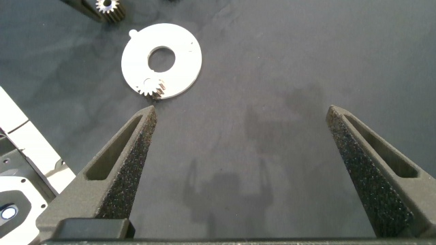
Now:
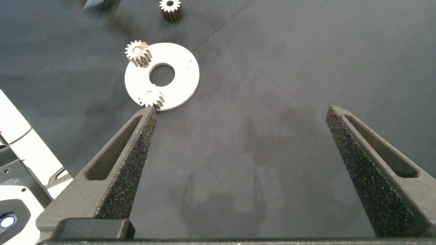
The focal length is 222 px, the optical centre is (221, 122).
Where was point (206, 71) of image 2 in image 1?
[209, 54]
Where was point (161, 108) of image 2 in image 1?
[161, 96]
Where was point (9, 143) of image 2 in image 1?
[7, 133]
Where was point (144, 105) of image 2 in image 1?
[142, 93]
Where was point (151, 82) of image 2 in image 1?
[150, 67]
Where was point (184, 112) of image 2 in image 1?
[186, 100]
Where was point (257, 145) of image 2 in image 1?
[264, 136]
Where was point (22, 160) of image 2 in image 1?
[21, 150]
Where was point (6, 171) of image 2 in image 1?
[5, 161]
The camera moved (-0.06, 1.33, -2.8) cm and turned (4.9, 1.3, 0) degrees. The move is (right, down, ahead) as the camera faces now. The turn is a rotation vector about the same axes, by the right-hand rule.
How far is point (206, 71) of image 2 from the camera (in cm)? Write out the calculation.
Match in image 1: (209, 54)
Lens distortion: small
Without the rotation = (209, 54) rotated by (-4.9, -1.3, 0) degrees = (204, 74)
Shift in y = 74 − 71 = 3 px, too small to triangulate
Depth by eye ≈ 41.8 cm
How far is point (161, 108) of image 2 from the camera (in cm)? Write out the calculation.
Match in image 1: (161, 96)
Lens distortion: small
Without the rotation = (161, 96) rotated by (-4.9, -1.3, 0) degrees = (156, 115)
Shift in y = 115 − 108 = 7 px, too small to triangulate
Depth by eye ≈ 39.1 cm
